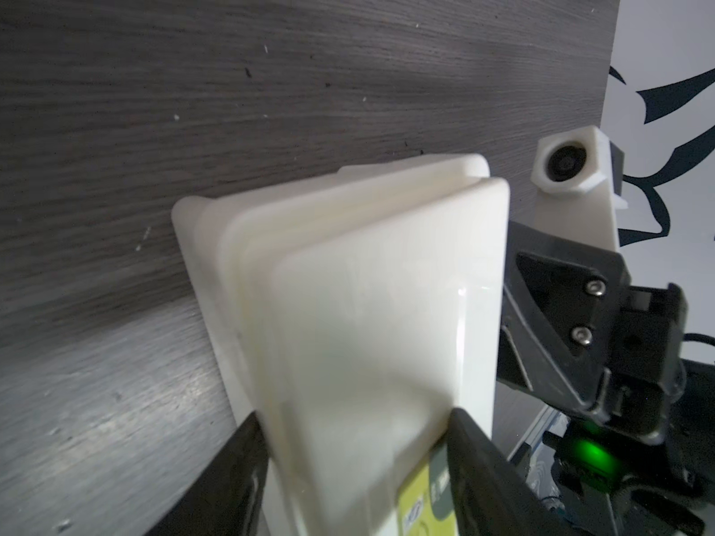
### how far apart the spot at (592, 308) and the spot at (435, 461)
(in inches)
3.6 inches or so.

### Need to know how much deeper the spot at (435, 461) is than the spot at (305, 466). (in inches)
That's about 0.9 inches.

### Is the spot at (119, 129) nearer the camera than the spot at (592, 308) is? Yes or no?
yes

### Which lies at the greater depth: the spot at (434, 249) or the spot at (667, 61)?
The farther one is the spot at (667, 61).

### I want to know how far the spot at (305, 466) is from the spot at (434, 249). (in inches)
Somewhere around 2.1 inches.

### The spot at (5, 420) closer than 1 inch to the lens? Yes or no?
no

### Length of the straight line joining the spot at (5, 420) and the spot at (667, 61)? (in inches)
Around 25.7 inches.

